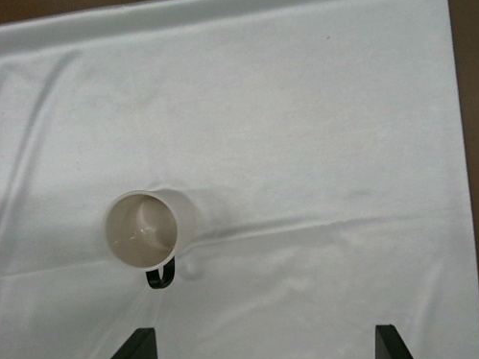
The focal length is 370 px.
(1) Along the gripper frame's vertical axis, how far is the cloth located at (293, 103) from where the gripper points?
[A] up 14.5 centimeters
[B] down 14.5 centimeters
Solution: A
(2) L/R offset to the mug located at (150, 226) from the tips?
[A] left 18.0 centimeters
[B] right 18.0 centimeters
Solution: A
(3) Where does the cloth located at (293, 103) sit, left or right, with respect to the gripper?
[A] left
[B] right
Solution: B
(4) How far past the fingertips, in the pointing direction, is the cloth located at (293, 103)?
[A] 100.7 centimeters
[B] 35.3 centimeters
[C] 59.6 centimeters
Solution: B
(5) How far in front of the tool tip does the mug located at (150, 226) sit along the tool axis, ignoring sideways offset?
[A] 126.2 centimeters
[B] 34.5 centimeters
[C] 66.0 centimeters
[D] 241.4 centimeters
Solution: B
